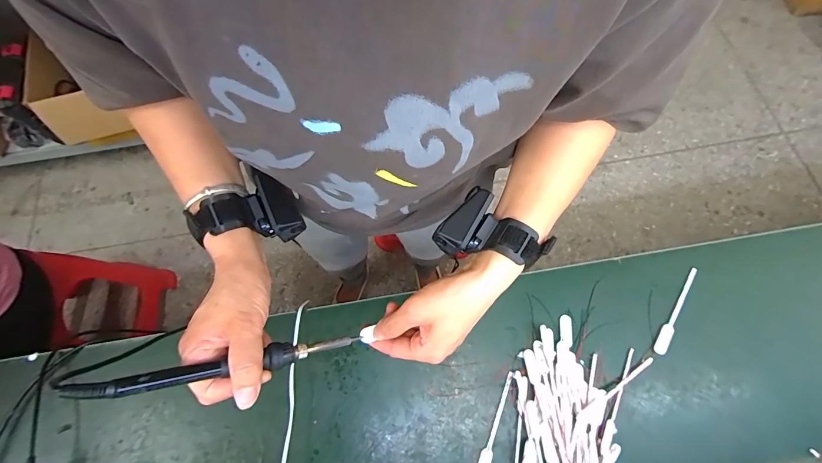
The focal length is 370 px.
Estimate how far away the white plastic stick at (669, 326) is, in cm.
53.1
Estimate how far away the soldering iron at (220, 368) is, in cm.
29.0
